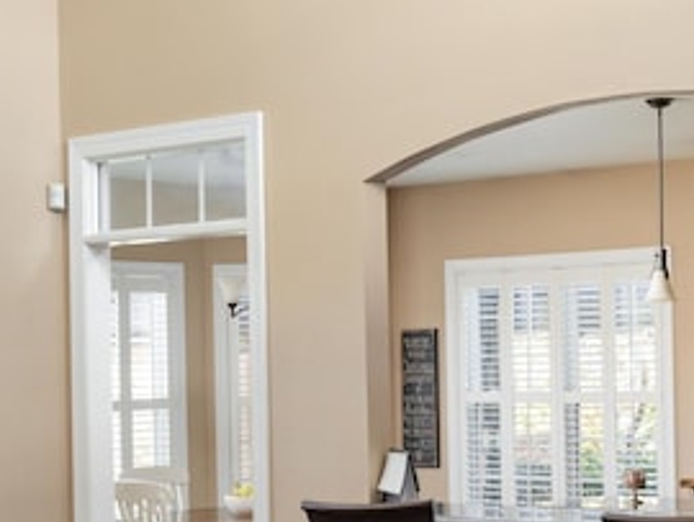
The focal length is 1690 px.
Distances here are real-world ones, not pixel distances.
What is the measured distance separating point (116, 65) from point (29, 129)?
1.51 feet

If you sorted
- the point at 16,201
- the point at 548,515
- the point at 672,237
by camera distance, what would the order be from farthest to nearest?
the point at 672,237, the point at 16,201, the point at 548,515

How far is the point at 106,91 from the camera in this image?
6895mm

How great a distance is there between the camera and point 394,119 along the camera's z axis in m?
5.84

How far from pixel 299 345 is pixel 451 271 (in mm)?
4415

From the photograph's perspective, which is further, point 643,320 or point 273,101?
point 643,320

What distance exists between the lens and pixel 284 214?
614 cm

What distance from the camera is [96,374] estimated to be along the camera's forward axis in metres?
6.96

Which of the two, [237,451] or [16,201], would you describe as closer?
[16,201]

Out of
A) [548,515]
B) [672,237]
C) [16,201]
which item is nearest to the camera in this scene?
[548,515]

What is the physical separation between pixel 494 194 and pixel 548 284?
67 cm

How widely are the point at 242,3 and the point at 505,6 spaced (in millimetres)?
1211

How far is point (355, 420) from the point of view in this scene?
586 centimetres

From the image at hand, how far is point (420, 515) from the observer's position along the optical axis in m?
4.98

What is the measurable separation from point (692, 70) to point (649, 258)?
14.9 feet

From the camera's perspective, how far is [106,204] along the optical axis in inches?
278

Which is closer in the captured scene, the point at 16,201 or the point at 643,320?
the point at 16,201

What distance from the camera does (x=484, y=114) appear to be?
5.59m

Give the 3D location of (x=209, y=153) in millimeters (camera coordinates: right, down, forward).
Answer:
(-520, -408, 6569)

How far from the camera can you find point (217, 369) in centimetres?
1100

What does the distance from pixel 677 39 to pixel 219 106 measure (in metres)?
1.98

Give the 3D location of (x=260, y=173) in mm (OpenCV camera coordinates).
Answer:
(-309, -314, 6219)

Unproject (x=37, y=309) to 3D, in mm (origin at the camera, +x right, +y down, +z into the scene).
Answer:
(-1246, 201, 6965)
